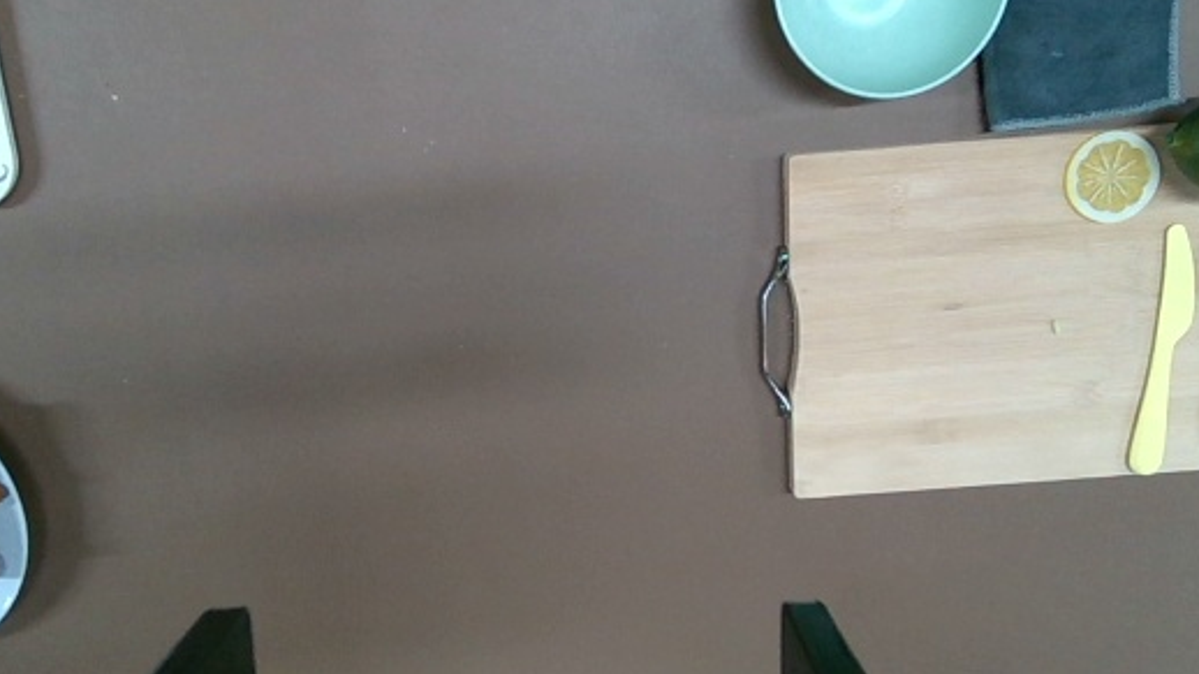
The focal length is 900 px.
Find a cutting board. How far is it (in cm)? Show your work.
Location: (977, 323)
Opposite edges: (1030, 137), (1053, 479)
Span in pixels = √((1053 − 1030)² + (479 − 137)²) = 343 px
Physical span ≈ 23.6 cm
Distance from the camera = focal length × physical span / span in pixels = 900 × 23.6 / 343 = 61.9 cm
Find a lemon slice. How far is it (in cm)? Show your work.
Location: (1112, 179)
Opposite edges: (1077, 211), (1147, 141)
Span in pixels = √((1147 − 1077)² + (211 − 141)²) = 99 px
Physical span ≈ 5.9 cm
Distance from the camera = focal length × physical span / span in pixels = 900 × 5.9 / 99 = 53.6 cm
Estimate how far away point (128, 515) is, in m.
0.635
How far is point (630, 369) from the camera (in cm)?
60.6
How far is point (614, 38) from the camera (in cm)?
55.3
